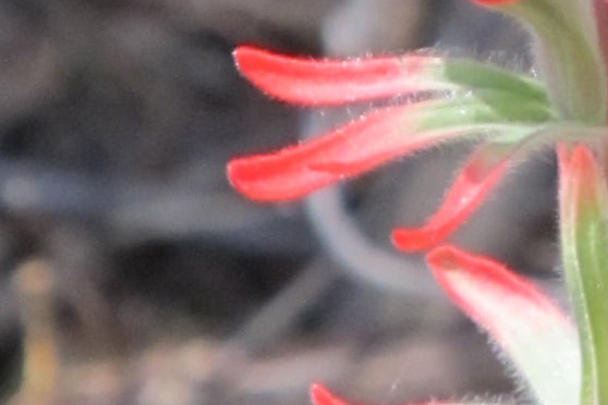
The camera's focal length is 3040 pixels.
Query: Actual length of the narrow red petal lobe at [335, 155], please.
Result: About 1.4 cm
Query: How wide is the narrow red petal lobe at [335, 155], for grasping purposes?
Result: About 0.3 cm
